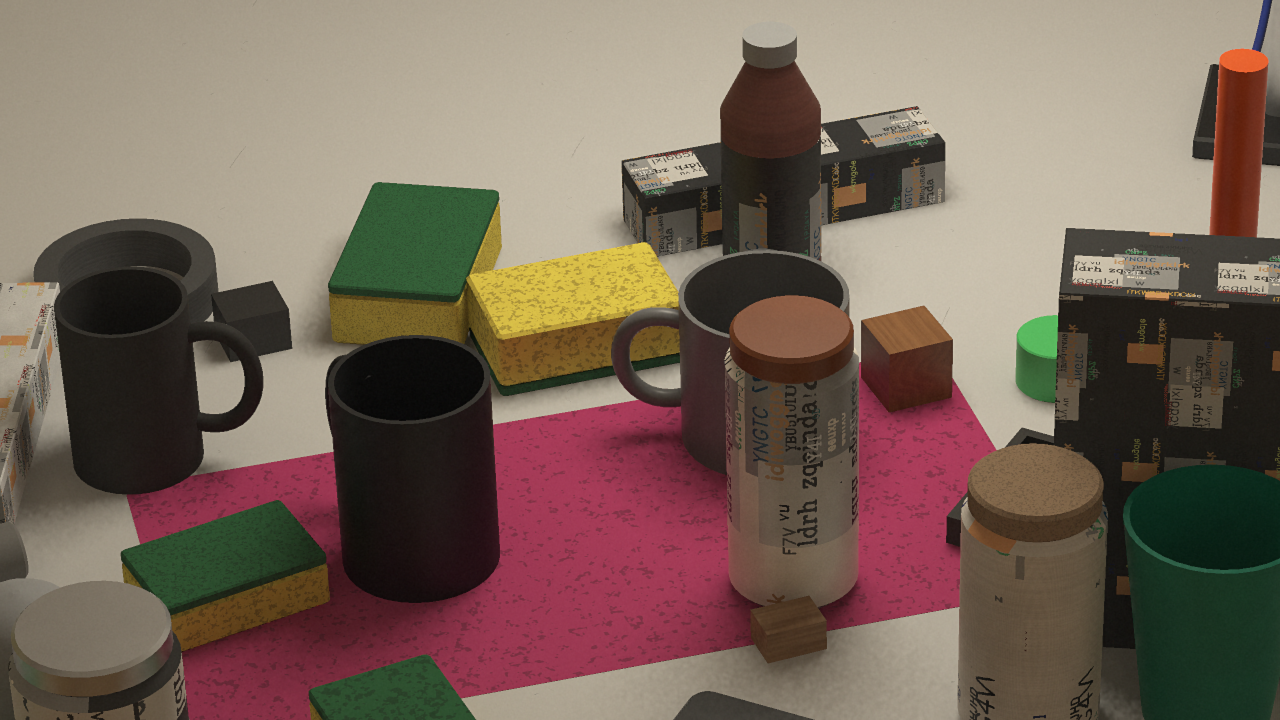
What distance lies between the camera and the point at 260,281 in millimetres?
2326

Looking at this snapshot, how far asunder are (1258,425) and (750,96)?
0.424 m

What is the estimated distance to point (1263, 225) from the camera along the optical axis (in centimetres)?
234.8

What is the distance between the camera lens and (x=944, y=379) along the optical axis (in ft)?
7.212

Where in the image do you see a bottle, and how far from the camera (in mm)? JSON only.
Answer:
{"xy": [771, 149], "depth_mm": 2242}

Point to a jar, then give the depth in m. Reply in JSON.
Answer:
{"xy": [792, 451], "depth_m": 1.986}

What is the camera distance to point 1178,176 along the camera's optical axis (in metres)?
2.397

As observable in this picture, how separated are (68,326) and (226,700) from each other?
233 millimetres

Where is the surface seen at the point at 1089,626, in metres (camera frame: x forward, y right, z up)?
(1.913, 0.212, -0.125)

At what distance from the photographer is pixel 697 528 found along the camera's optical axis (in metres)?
2.110

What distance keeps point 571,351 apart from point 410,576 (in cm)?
21.4

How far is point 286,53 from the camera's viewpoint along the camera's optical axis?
255.4 centimetres

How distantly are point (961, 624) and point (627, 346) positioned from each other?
304 mm

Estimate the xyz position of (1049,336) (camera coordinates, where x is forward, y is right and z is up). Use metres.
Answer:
(2.201, 0.222, 0.013)

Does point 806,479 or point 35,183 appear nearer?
point 806,479

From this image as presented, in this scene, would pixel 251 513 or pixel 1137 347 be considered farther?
pixel 251 513

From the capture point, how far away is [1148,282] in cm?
191.3

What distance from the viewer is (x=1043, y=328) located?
2.208 m

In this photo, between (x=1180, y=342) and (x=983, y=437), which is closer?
(x=1180, y=342)
